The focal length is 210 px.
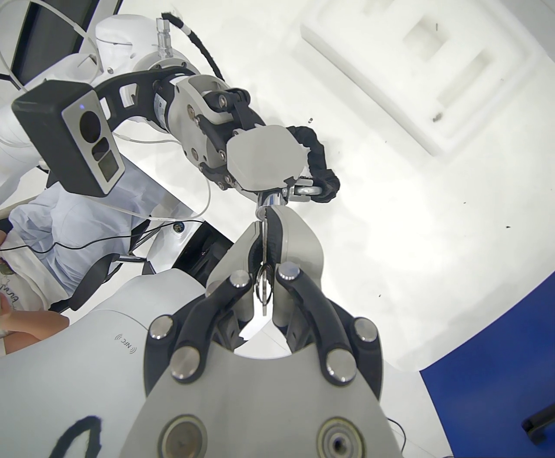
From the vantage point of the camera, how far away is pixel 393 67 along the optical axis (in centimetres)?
29.1

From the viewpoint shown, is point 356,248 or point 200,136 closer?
point 200,136

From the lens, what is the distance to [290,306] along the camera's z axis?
84mm

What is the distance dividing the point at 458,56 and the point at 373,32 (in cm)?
13.0

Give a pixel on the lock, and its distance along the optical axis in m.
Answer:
(270, 200), 0.137 m

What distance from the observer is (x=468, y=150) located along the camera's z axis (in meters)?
0.321

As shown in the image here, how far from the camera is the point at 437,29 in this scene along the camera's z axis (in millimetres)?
267

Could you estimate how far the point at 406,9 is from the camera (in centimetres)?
26.9

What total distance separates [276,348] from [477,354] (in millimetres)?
1127

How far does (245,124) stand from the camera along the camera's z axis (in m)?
0.144

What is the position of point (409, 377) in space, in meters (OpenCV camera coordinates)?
(0.818, 0.927, 1.123)

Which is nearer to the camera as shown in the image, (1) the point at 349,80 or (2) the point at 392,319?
(1) the point at 349,80

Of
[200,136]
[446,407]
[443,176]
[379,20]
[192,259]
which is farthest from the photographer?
[192,259]

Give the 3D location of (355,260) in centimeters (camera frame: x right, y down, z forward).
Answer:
(17.0, 8.2, 41.2)

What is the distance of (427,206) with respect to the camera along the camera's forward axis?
1.173ft

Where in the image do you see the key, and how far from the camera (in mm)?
(265, 250), 123 mm

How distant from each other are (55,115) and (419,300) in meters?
0.557

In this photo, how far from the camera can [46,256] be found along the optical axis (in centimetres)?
58.0

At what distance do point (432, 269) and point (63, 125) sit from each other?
0.527 meters
